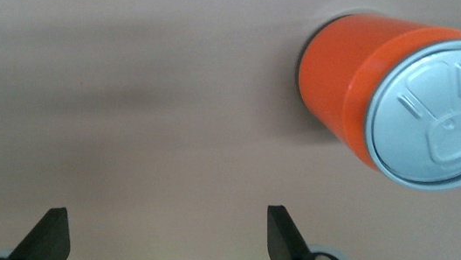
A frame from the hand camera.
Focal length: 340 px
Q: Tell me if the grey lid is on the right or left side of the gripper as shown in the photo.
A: Right
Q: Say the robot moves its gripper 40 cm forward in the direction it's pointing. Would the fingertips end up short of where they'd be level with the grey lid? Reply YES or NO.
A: NO
